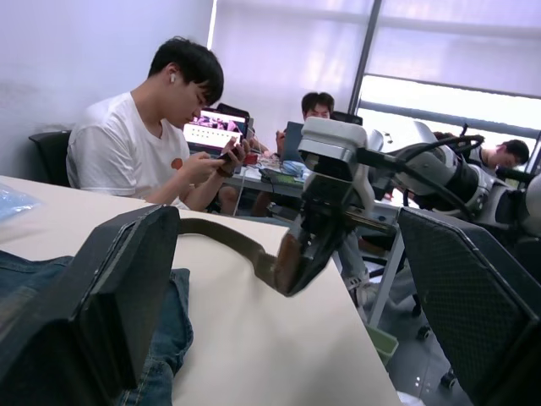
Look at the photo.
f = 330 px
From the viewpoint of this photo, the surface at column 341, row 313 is 40.9 cm away.
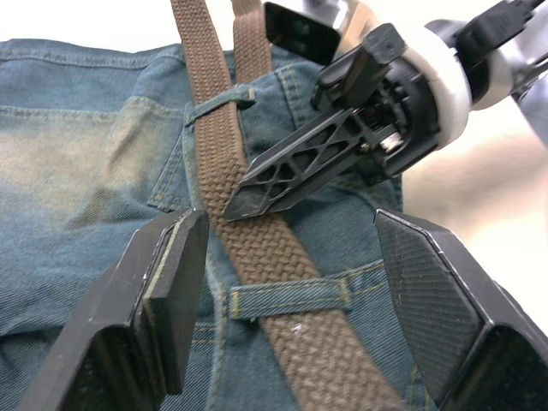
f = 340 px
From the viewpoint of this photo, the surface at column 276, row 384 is 14.7 cm away.
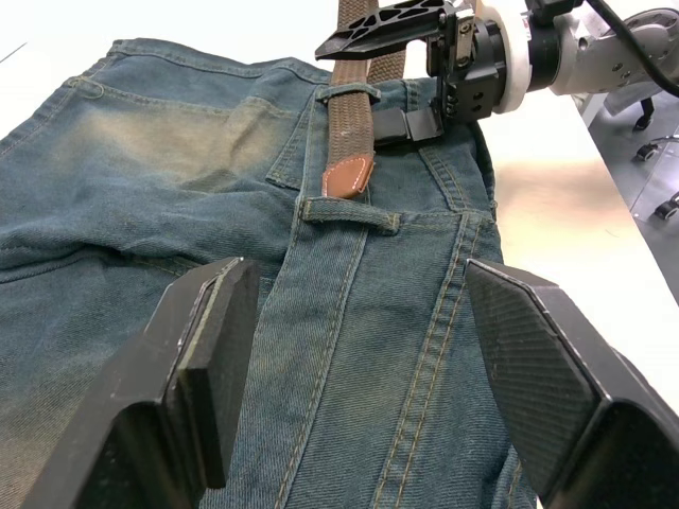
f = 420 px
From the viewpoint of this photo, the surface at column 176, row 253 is 24.0 cm away.
